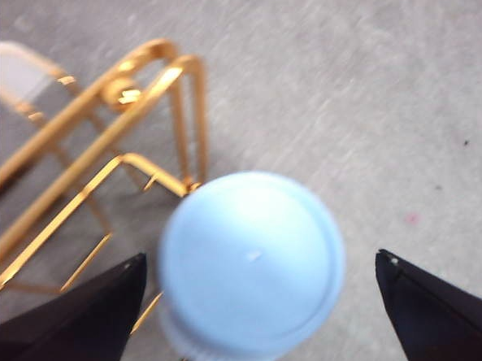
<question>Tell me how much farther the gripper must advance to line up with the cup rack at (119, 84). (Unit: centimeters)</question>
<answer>Something like 5.9 centimeters.</answer>
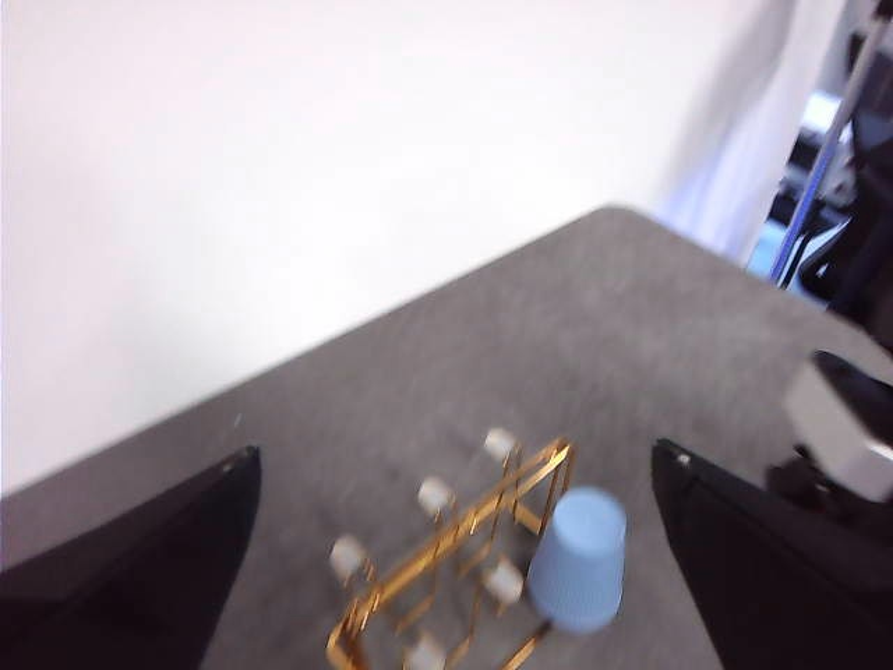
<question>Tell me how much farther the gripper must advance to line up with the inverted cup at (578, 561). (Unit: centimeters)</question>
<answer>Something like 28.7 centimeters.</answer>
